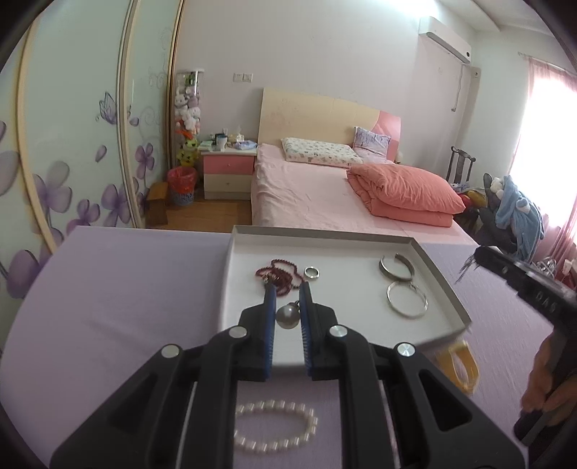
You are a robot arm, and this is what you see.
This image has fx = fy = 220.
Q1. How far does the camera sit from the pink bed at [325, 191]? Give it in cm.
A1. Around 131.1cm.

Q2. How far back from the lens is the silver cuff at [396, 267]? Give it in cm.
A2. Roughly 34.1cm from the viewpoint.

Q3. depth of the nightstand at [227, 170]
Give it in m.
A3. Roughly 1.767m.

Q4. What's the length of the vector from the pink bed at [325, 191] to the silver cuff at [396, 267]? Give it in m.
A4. The distance is about 1.021m.

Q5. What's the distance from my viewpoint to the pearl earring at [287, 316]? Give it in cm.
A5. Around 11.0cm.

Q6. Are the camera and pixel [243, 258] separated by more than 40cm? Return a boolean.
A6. False

